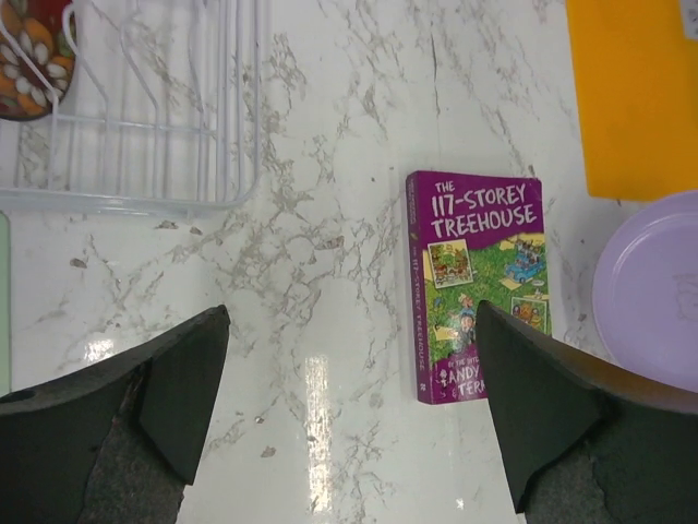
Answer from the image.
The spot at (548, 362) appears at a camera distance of nine centimetres.
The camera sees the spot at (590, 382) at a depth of eight centimetres.
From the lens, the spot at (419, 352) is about thirty-six centimetres away.
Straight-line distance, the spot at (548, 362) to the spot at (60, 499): nine centimetres.
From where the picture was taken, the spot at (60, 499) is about seven centimetres away.
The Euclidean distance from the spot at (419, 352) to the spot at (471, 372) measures five centimetres.
